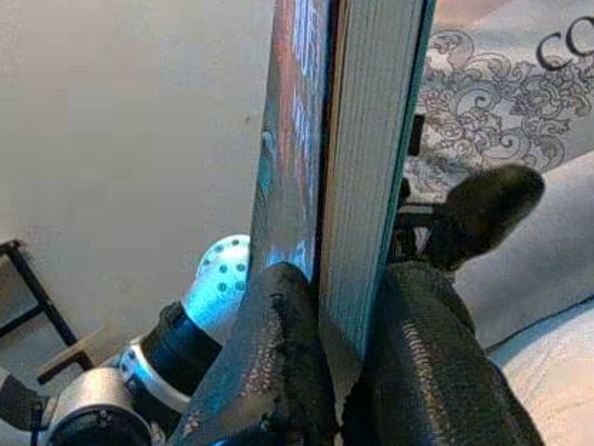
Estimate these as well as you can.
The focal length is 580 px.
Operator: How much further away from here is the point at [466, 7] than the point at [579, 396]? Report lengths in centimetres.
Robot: 39.7 cm.
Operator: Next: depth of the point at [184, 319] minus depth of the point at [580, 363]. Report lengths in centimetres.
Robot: -25.2 cm.
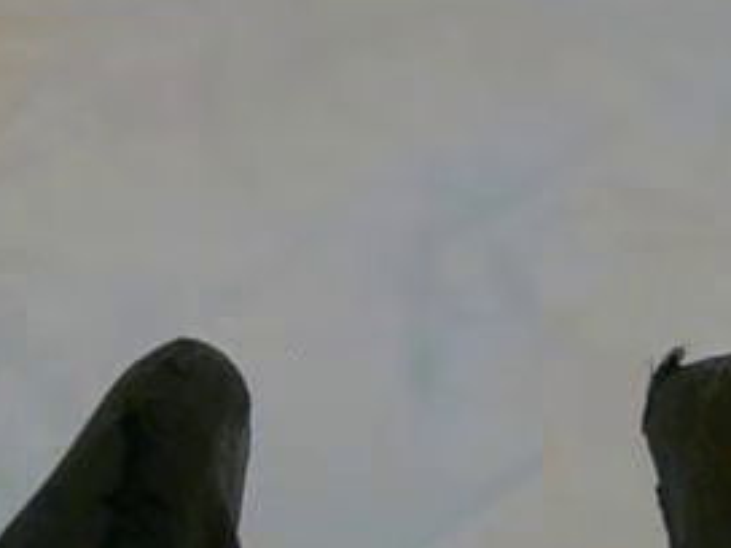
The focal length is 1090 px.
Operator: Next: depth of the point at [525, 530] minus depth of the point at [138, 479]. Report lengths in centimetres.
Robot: 20.0 cm.
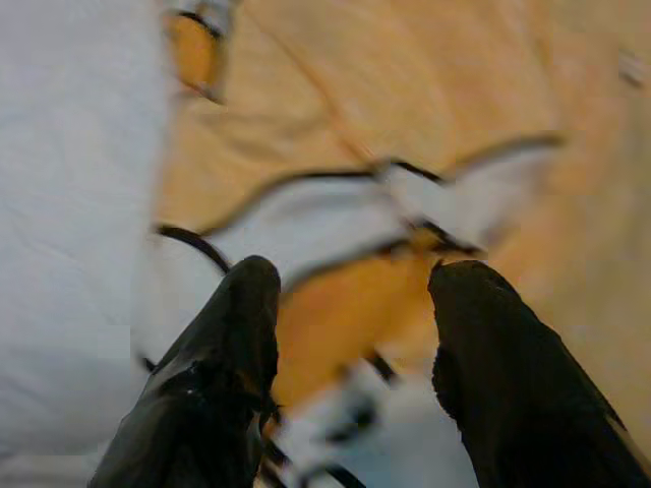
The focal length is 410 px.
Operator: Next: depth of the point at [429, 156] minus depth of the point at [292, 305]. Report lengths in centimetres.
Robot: 3.0 cm.
